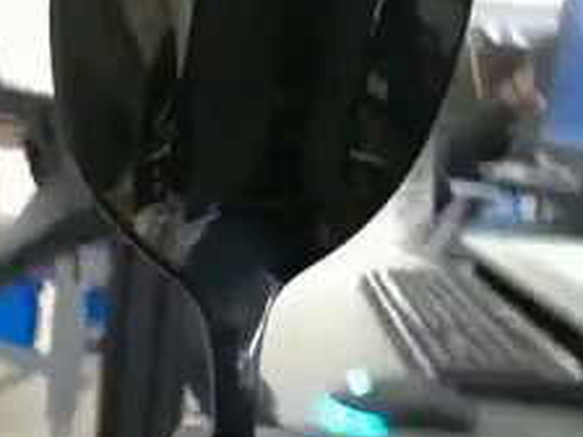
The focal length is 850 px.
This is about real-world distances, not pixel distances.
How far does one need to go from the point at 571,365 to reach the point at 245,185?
81.9cm

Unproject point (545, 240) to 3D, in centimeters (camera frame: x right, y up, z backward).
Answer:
(36.0, -3.7, -130.1)

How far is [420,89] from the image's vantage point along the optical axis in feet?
0.34

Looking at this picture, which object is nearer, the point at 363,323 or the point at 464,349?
the point at 464,349

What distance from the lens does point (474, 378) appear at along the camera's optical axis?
818mm

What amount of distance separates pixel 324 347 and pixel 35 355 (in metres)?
1.52

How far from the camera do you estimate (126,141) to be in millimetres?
97

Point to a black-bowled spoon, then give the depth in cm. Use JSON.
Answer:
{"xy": [256, 29], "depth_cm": 9.7}

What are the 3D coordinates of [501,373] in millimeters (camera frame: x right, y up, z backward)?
(193, -147, -821)

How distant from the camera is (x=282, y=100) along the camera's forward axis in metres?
0.10

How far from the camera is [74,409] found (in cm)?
226.4

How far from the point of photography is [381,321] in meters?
1.04

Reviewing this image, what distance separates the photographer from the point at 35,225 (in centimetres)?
58.4

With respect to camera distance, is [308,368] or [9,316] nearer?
[308,368]

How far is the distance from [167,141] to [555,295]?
931mm

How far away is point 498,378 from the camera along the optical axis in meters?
0.82

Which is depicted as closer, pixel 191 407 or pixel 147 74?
pixel 147 74
